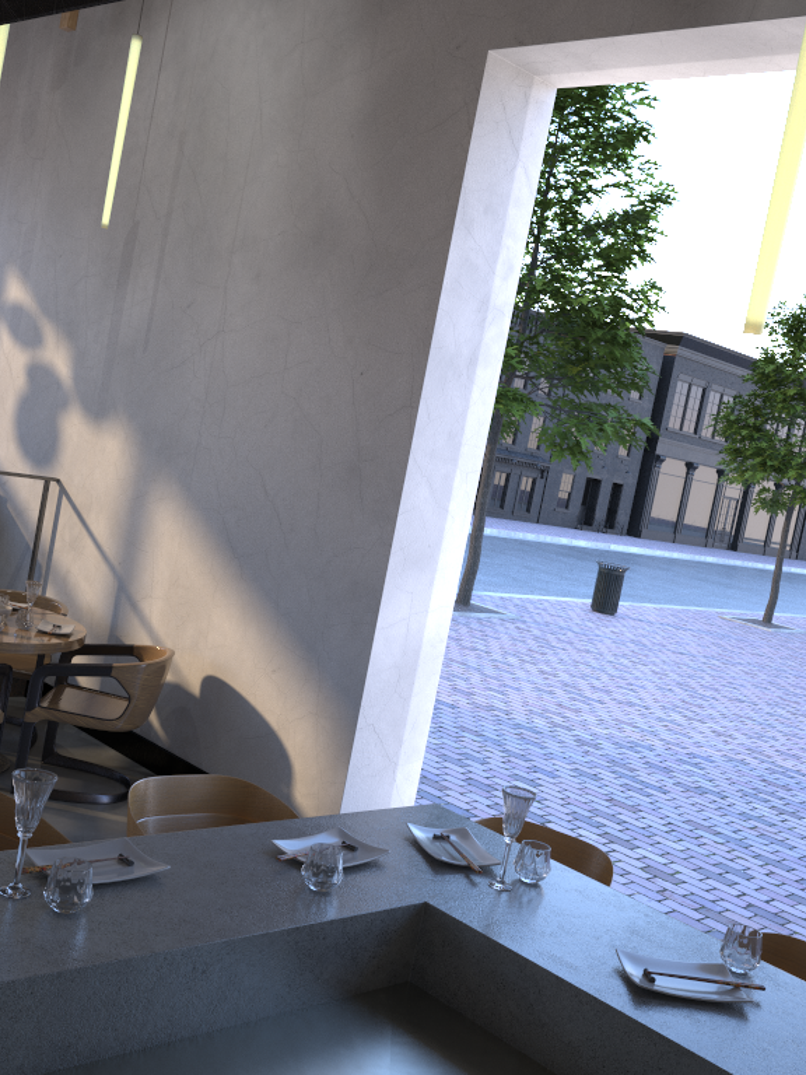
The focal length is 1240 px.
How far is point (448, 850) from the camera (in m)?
2.997
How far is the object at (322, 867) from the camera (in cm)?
263.0
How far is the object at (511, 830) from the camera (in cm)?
285.2
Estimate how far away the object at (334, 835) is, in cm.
281.9
